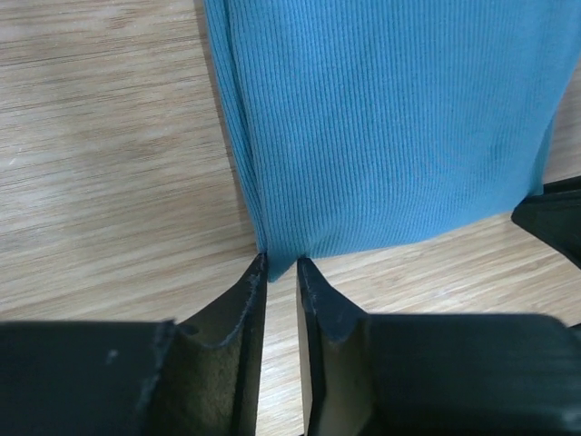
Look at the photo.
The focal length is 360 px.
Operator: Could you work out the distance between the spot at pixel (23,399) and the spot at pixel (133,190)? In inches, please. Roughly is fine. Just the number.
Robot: 4
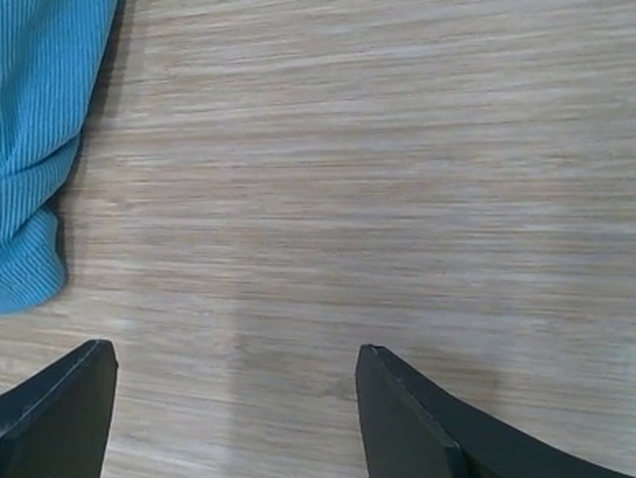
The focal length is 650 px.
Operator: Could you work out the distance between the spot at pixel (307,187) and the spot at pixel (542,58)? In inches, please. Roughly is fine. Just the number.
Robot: 3
